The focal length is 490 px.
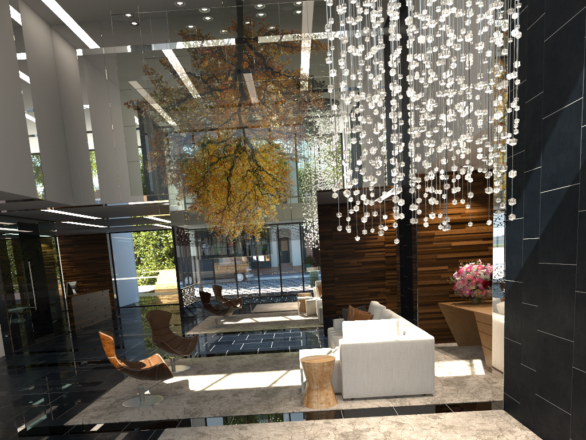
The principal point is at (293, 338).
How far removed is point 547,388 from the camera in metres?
4.04

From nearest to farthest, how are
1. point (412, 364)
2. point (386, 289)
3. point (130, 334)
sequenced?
point (412, 364), point (130, 334), point (386, 289)

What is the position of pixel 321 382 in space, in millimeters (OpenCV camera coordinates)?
(313, 473, 5341)

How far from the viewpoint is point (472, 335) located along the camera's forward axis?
315 inches

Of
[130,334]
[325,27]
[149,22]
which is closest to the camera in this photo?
[325,27]

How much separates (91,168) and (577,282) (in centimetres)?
862

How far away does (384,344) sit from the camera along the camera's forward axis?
17.8 ft

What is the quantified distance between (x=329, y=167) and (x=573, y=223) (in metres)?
6.31

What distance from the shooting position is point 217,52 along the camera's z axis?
8.05 metres

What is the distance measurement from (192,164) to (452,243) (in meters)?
4.55

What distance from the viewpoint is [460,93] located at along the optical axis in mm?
3182

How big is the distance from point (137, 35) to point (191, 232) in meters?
3.76

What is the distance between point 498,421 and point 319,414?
174cm

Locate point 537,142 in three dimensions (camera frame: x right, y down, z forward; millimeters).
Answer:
(1963, -1573, 3969)

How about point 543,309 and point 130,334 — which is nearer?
point 543,309

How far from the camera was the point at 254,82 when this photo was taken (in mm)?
8121

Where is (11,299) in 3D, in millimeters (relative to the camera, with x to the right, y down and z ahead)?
(-5828, -802, 10225)

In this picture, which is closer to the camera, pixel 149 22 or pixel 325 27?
pixel 325 27

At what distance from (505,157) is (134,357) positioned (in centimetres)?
675

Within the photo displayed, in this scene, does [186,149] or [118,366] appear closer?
[118,366]

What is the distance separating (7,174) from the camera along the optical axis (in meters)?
7.22

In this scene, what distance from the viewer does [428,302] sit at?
8250 mm

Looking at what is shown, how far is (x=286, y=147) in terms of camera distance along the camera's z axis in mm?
8291
